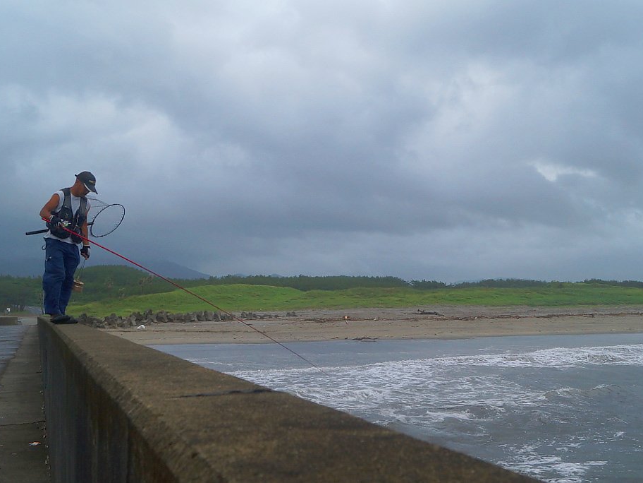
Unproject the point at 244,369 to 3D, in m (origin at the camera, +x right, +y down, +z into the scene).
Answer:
(-1.58, 2.63, 13.32)

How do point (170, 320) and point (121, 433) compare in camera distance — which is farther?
point (170, 320)

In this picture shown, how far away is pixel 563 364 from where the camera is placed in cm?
1452

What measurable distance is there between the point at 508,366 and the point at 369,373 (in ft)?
10.8

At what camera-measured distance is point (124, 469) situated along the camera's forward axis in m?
1.76

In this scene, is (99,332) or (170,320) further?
(170,320)

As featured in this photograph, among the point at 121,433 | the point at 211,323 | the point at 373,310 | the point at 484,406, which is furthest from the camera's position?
the point at 373,310

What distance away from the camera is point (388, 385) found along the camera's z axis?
37.5ft

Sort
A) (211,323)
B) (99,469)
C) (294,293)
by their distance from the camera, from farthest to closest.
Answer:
1. (294,293)
2. (211,323)
3. (99,469)

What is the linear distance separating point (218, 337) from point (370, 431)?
21826 millimetres

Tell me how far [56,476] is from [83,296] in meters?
65.9

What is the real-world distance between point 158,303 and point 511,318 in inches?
989

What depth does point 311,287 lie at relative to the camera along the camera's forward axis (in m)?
77.1

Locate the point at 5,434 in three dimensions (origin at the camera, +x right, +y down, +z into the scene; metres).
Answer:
(-2.89, 1.76, 5.94)

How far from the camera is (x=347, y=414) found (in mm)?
1813

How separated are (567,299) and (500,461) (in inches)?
1817

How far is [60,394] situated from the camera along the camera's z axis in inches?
158

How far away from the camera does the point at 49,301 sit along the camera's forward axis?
7.74 m

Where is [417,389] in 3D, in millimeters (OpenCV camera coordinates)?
(1635, 2511, 11037)

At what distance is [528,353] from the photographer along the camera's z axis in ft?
54.9

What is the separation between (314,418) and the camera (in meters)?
1.70

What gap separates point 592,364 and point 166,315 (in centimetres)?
2178

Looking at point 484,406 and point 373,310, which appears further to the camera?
point 373,310
